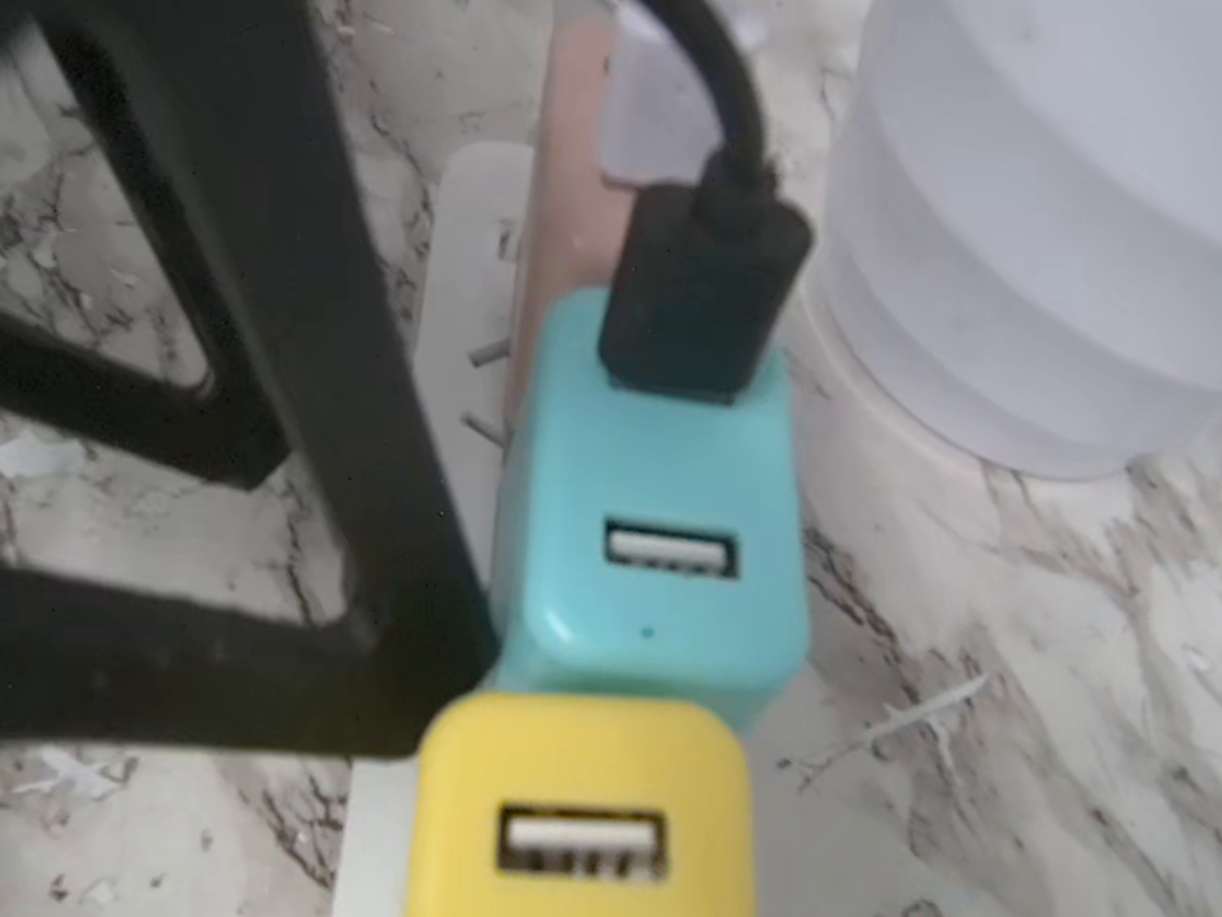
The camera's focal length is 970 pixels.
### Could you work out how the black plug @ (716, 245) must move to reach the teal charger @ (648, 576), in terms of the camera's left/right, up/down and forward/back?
5 mm left, 24 mm down and 3 mm forward.

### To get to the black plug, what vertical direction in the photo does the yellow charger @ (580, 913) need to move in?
Up.

